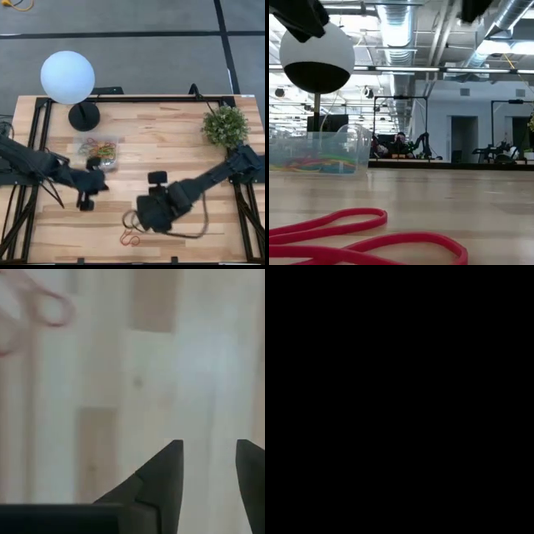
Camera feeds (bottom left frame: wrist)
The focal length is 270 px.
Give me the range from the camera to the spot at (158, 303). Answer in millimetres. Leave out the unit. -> 257
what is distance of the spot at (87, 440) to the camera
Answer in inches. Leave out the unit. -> 10.5
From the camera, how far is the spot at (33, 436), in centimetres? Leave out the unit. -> 26.5
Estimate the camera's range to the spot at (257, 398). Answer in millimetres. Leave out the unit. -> 271
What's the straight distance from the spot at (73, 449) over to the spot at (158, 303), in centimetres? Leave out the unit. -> 15.8
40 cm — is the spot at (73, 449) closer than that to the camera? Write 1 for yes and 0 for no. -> 1
